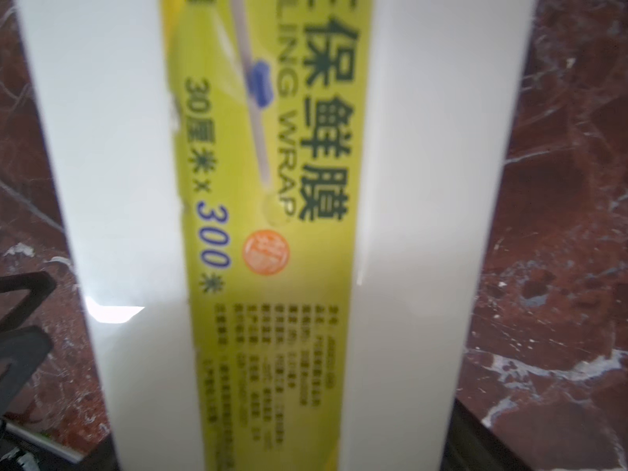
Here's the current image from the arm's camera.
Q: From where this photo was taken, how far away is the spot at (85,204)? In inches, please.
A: Approx. 1.7 inches.
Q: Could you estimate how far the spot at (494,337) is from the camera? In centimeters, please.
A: Approx. 22.8 centimeters.
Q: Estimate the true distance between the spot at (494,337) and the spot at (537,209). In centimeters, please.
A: Approx. 10.1 centimeters.
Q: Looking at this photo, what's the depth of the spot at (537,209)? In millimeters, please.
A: Approx. 217 millimeters.
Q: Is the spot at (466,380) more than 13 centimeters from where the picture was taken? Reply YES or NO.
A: YES.
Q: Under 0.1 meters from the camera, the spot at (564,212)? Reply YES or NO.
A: NO.
